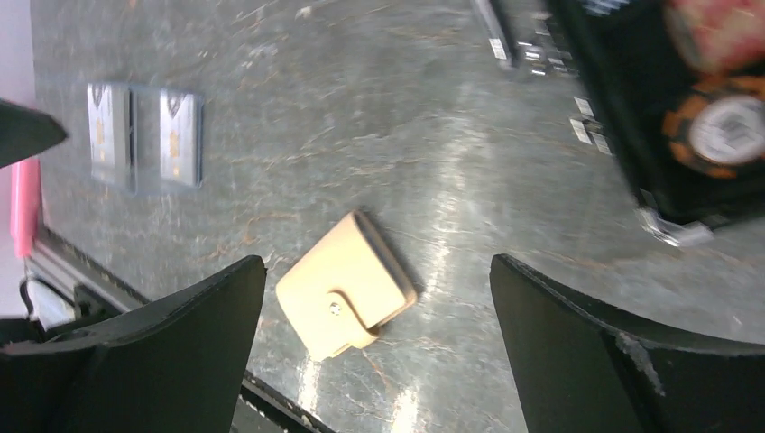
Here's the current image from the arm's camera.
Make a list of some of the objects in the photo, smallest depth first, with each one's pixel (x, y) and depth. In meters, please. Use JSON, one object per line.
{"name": "orange round object", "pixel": [712, 36], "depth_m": 0.141}
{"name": "orange round object", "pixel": [717, 131], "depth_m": 0.156}
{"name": "black tool case", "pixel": [629, 66], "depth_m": 0.172}
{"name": "beige leather wallet", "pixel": [336, 298], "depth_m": 0.282}
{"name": "clear plastic case", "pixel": [132, 139], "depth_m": 0.444}
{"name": "pink cylindrical object", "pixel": [25, 180], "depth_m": 0.619}

